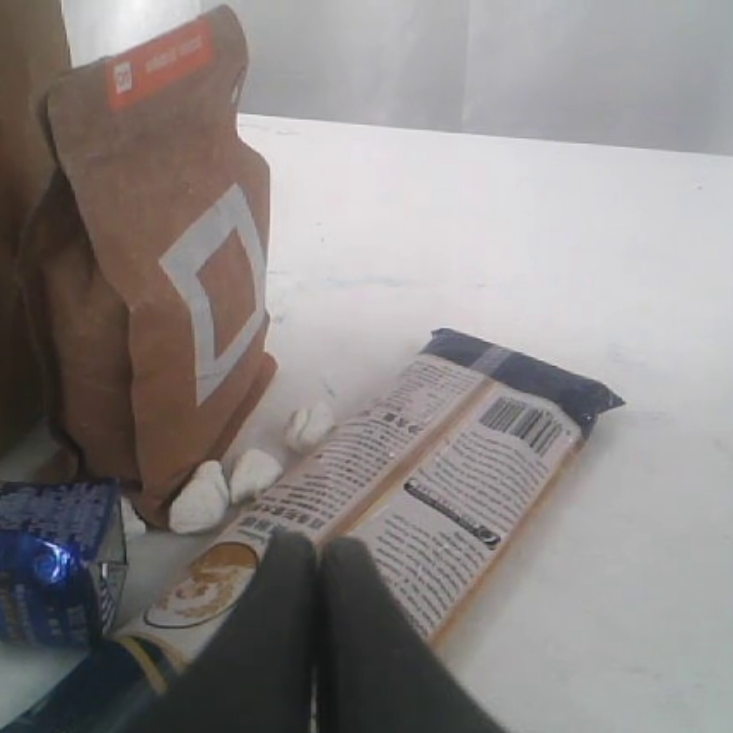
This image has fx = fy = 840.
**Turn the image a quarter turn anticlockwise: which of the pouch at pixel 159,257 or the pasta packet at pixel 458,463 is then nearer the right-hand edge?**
the pasta packet

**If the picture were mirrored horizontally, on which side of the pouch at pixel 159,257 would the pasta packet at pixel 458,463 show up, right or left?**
left

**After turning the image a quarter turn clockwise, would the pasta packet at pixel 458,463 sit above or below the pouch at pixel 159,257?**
below

